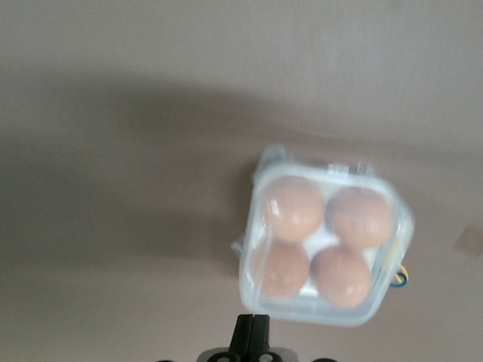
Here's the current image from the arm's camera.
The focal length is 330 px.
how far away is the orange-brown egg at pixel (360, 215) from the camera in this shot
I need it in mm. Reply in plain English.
Its depth is about 205 millimetres.

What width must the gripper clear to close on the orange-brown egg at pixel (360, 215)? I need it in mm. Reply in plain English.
I'd say 37 millimetres.

